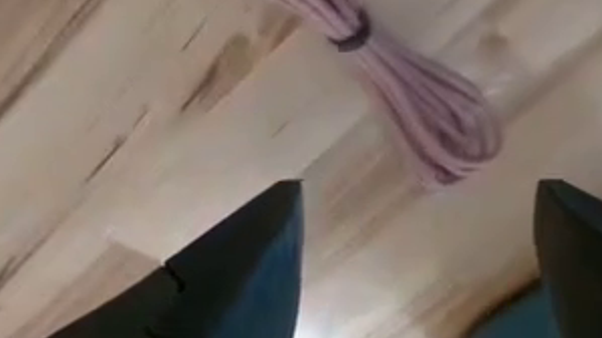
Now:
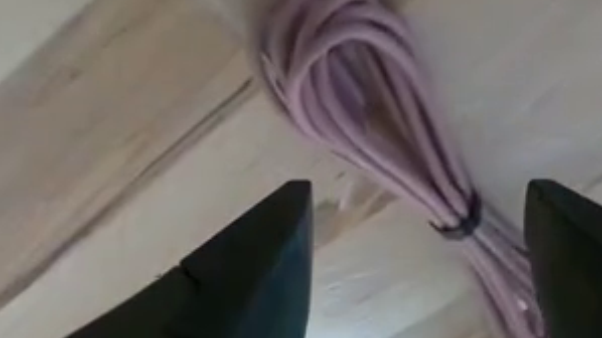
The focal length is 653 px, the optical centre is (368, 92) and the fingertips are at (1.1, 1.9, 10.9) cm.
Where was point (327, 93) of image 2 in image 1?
out of view
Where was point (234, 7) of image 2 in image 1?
out of view
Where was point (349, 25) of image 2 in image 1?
out of view
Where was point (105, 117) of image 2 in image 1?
out of view
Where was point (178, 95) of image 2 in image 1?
out of view
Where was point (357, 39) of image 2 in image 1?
out of view
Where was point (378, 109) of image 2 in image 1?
out of view
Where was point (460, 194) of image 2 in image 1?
[350, 6]
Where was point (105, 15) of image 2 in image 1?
out of view
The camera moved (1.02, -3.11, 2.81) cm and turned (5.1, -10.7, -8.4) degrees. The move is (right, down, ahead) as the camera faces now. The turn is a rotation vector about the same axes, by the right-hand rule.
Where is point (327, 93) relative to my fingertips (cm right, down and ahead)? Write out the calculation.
In image 1: out of view, so can't triangulate
Depth by eye ≈ 14.4 cm
Right of the camera = (x - centre x) · depth / focal length = (327 - 368) · 14.4 / 653 = -0.9 cm
Down from the camera = (y - centre y) · depth / focal length = (93 - 92) · 14.4 / 653 = 0.0 cm
Offset = (right, down, depth) - fingertips = (-0.9, 0.0, 14.4) - (1.1, 1.9, 10.9) = (-2.0, -1.9, 3.5) cm
Is that point where the fingertips would close? no
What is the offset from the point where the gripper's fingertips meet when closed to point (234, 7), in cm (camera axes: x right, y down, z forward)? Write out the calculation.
In image 1: out of view, so can't triangulate
Depth by eye ≈ 14.0 cm
Right of the camera = (x - centre x) · depth / focal length = (234 - 368) · 14.0 / 653 = -2.9 cm
Down from the camera = (y - centre y) · depth / focal length = (7 - 92) · 14.0 / 653 = -1.8 cm
Offset = (right, down, depth) - fingertips = (-2.9, -1.8, 14.0) - (1.1, 1.9, 10.9) = (-4.0, -3.7, 3.1) cm
Is that point where the fingertips would close? no
